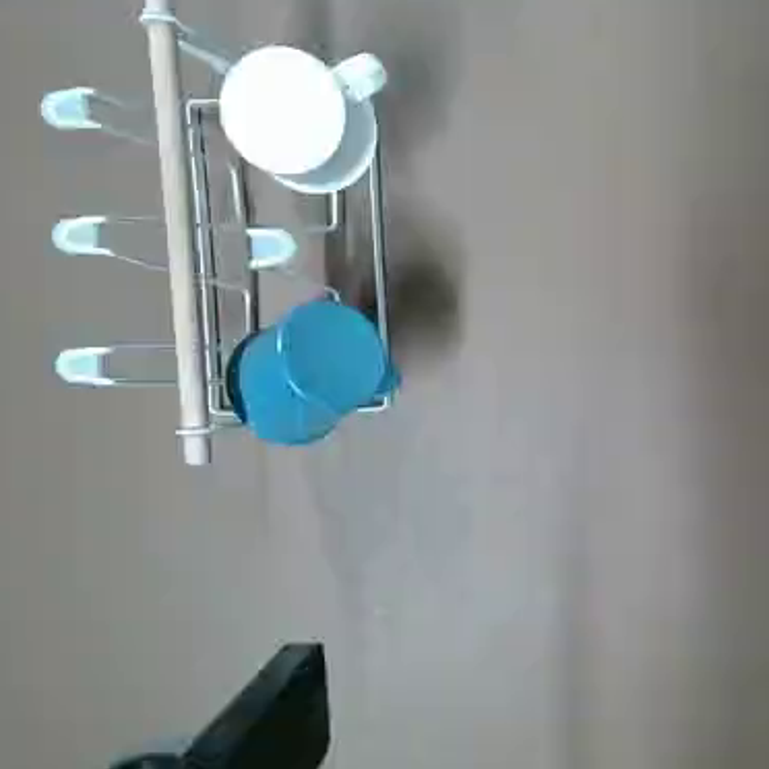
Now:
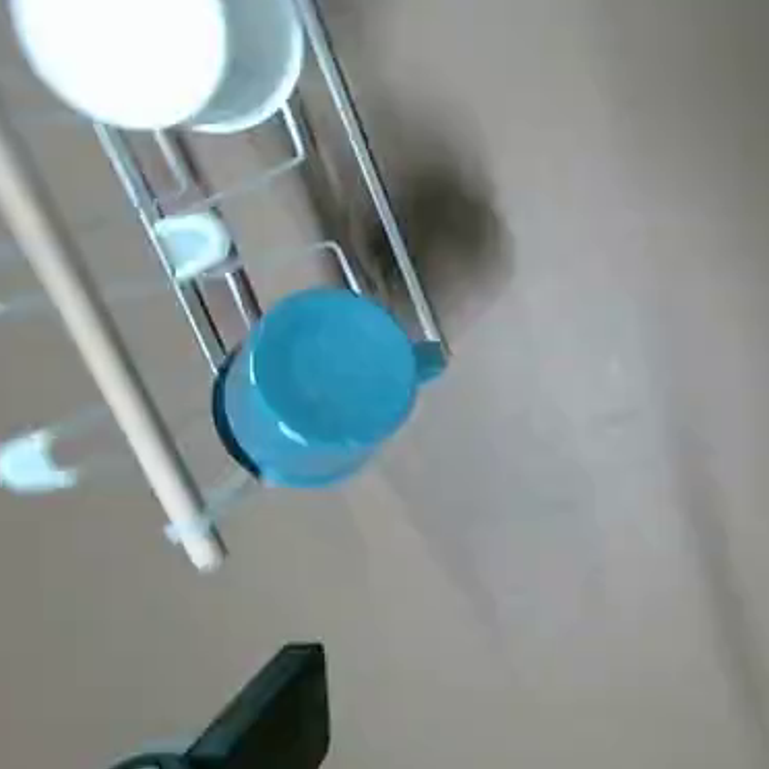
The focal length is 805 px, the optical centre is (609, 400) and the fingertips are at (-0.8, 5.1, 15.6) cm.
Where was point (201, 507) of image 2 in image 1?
[207, 420]
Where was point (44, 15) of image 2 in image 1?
[238, 94]
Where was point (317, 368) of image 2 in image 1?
[322, 353]
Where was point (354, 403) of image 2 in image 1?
[337, 386]
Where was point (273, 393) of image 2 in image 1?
[292, 358]
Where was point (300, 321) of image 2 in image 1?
[322, 317]
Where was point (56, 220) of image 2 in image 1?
[191, 205]
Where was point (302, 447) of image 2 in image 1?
[299, 399]
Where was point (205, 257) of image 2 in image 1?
[274, 258]
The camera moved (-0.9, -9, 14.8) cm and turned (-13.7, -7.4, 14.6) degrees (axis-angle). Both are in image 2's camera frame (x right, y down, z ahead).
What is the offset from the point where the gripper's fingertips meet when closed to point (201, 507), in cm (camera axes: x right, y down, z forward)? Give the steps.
Match in image 1: (207, 420)
Lens distortion: small
Corrected for the turn = (207, 420) rotated by (13.7, 7.4, -14.6) degrees = (319, 316)
Parallax in y = 316 - 507 = -191 px
Pixels from centre = 316 - 400 = -84 px
Depth = (focal length * move down - pixels from centre * move ahead) / parallax = (805 * (-9) - (-84) * 14.8) / (-191) = (-7245 - (-1243.2)) / (-191) = -6001.8 / (-191) = 31.4 cm
Right of the camera = (x - centre x) * depth / focal length = (201 - 609) * 31.4 / 805 = -15.9 cm
Down from the camera = (y - centre y) * depth / focal length = (507 - 400) * 31.4 / 805 = 4.2 cm
Offset = (right, down, depth) - fingertips = (-15.9, 4.2, 31.4) - (-0.8, 5.1, 15.6) = (-15.1, -0.9, 15.8) cm
Between the fingers? no
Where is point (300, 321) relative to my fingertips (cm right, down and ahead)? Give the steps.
Match in image 1: (322, 317)
Lens distortion: small
Corrected for the turn = (322, 317) rotated by (13.7, 7.4, -14.6) degrees = (388, 187)
Parallax in y = 187 - 321 = -134 px
Pixels from centre = 187 - 400 = -213 px
Depth = (focal length * move down - pixels from centre * move ahead) / parallax = (805 * (-9) - (-213) * 14.8) / (-134) = (-7245 - (-3152.4)) / (-134) = -4092.6 / (-134) = 30.5 cm
Right of the camera = (x - centre x) * depth / focal length = (300 - 609) * 30.5 / 805 = -11.7 cm
Down from the camera = (y - centre y) * depth / focal length = (321 - 400) * 30.5 / 805 = -3.0 cm
Offset = (right, down, depth) - fingertips = (-11.7, -3.0, 30.5) - (-0.8, 5.1, 15.6) = (-10.9, -8.1, 14.9) cm
Between the fingers? no
